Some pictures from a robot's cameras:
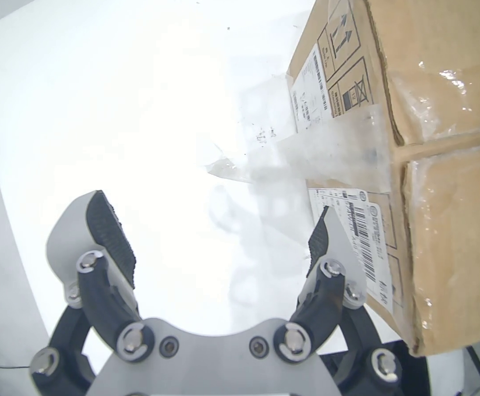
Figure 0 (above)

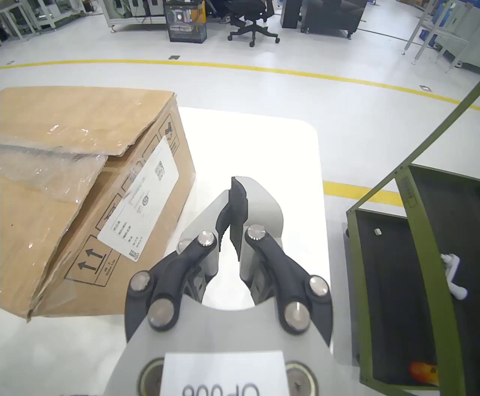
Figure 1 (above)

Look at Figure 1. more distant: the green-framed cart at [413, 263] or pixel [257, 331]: the green-framed cart at [413, 263]
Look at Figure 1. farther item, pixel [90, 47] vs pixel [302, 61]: pixel [90, 47]
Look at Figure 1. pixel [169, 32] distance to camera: 223 cm
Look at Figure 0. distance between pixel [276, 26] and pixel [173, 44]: 13 cm
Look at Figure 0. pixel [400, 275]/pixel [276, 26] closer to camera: pixel [400, 275]
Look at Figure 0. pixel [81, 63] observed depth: 26 cm
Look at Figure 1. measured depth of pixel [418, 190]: 50 cm
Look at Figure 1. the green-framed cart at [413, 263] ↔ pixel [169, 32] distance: 324 cm
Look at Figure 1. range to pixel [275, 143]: 40 cm
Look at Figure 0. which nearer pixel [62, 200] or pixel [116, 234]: pixel [116, 234]
